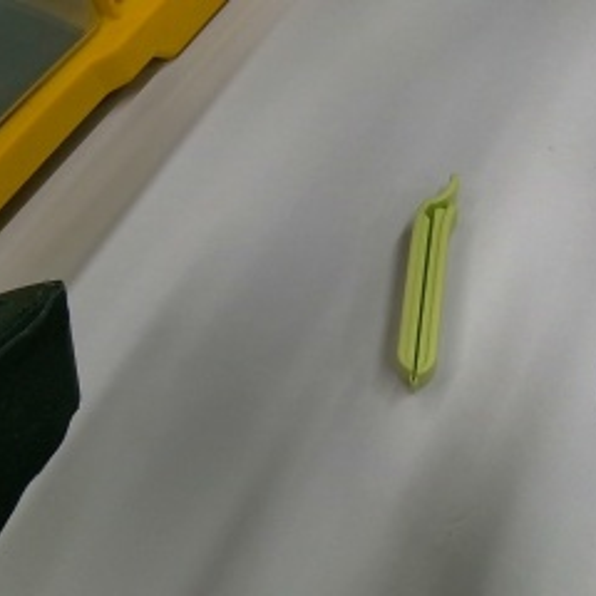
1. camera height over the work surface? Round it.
6 in
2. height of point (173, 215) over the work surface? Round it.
0 in
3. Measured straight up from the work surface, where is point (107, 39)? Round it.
1 in
